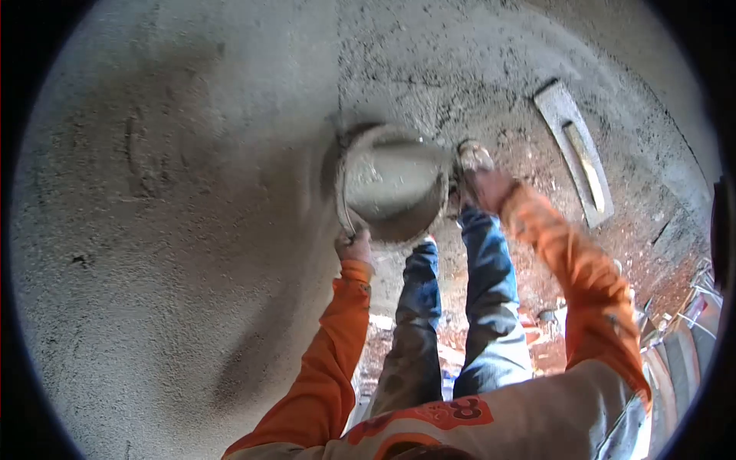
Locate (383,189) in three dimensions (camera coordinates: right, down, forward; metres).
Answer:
(0.029, -0.110, 0.553)

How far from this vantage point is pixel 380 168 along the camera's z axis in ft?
1.704

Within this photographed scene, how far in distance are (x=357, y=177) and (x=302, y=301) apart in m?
0.322

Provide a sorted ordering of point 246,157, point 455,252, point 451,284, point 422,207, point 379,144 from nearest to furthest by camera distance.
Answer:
point 246,157, point 379,144, point 422,207, point 455,252, point 451,284

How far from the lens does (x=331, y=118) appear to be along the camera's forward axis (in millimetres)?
528

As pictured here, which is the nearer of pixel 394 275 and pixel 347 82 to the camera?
pixel 347 82

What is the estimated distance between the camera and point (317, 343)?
0.345 m

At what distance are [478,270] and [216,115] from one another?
0.547 metres

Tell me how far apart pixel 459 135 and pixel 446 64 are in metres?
0.197

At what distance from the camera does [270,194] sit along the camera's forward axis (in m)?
0.331

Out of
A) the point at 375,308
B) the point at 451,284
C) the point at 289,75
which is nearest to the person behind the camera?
the point at 289,75

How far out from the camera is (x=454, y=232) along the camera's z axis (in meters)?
0.811

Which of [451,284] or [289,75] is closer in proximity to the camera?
[289,75]

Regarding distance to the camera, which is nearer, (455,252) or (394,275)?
(455,252)

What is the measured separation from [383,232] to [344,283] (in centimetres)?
15.5

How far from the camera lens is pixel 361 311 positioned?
387 millimetres

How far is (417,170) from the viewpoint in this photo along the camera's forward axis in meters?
0.507

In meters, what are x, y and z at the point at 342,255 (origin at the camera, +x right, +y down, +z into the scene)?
(-0.052, 0.034, 0.424)

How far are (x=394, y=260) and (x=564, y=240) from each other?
0.756 metres

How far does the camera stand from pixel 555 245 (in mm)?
239

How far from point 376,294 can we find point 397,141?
0.904 metres

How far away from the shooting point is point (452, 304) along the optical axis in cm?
108.9

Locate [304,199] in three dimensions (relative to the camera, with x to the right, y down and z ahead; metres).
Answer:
(-0.137, -0.075, 0.464)
